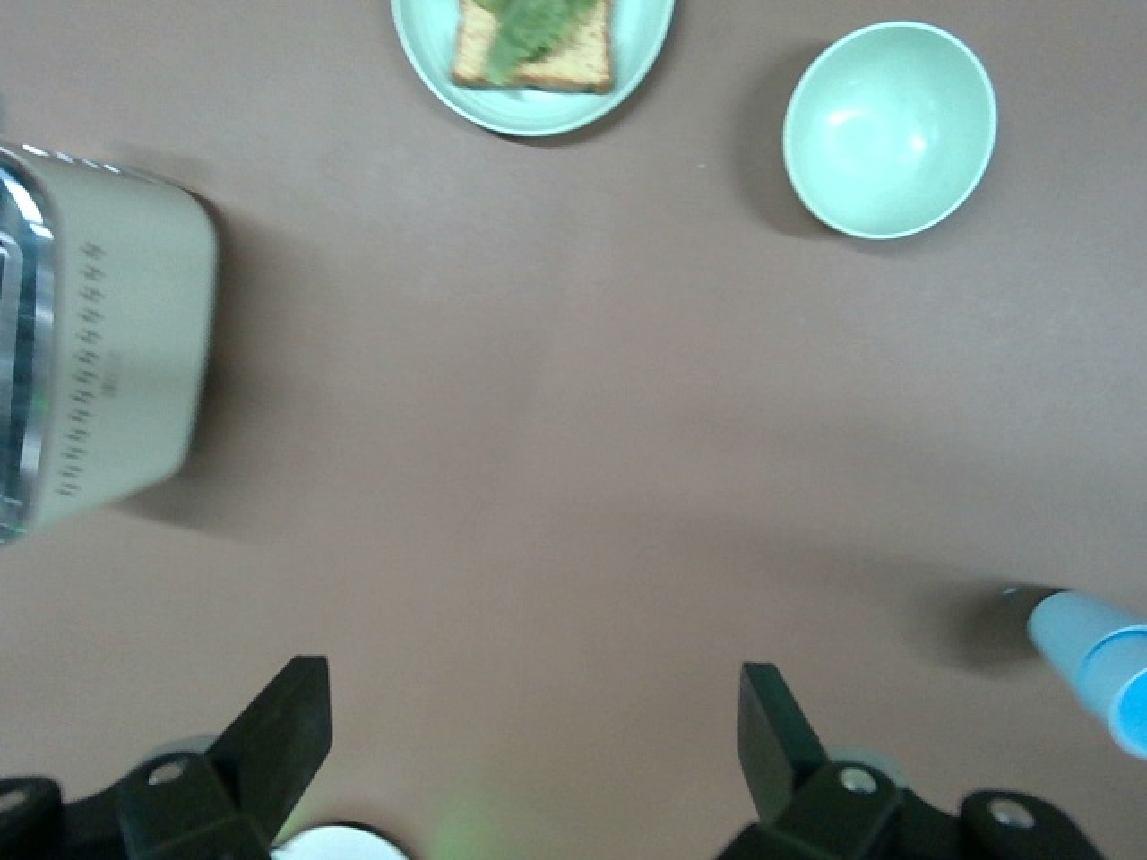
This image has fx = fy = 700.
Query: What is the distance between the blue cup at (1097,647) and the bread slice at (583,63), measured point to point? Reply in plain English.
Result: 55 cm
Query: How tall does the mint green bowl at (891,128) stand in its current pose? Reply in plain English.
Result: I'd say 5 cm.
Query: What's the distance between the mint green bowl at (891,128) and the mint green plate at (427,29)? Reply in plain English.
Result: Around 34 cm, point to point.
